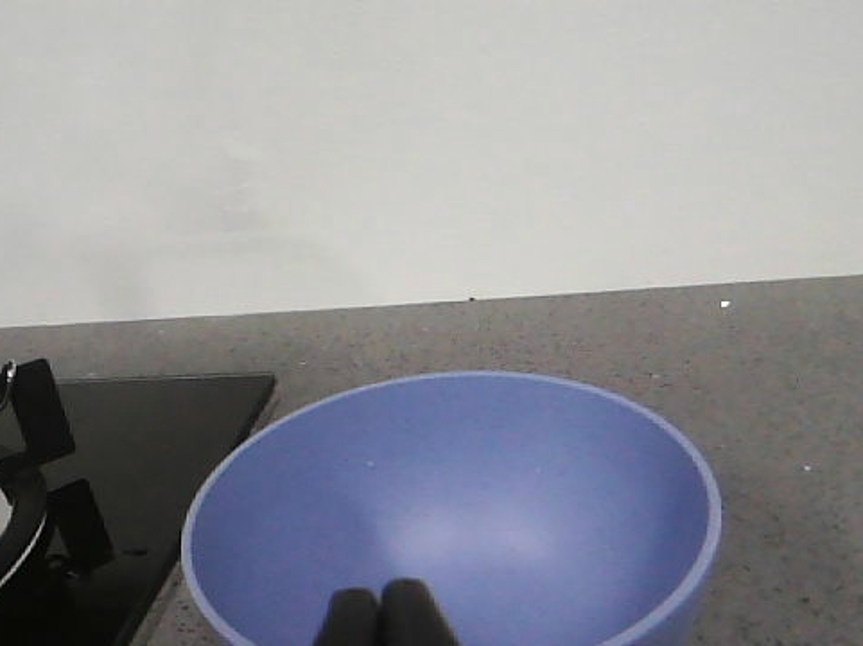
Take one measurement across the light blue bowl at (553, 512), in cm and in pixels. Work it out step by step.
Actual size ≈ 14.2 cm
Edges: (194, 502), (701, 593)
Size in the image = √((701 − 194)² + (593 − 502)²) = 515 px
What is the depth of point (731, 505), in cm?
34.8
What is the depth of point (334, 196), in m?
0.555
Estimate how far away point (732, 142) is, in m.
0.506
